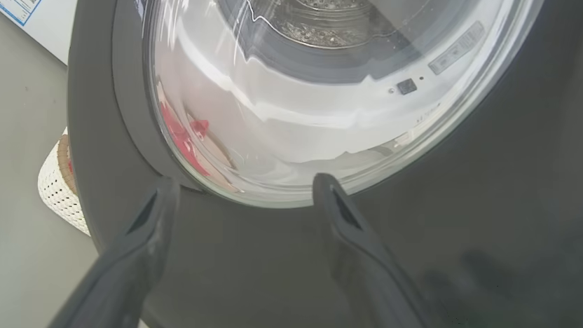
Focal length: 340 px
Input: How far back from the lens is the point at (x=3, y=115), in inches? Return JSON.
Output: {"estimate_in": 17.5}
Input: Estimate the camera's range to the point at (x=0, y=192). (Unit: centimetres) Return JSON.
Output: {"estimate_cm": 42.4}
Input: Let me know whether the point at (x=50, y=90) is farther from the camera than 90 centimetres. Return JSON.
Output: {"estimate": false}
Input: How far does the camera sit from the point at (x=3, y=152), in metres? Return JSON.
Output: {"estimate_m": 0.437}
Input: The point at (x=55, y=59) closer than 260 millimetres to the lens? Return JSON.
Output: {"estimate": false}
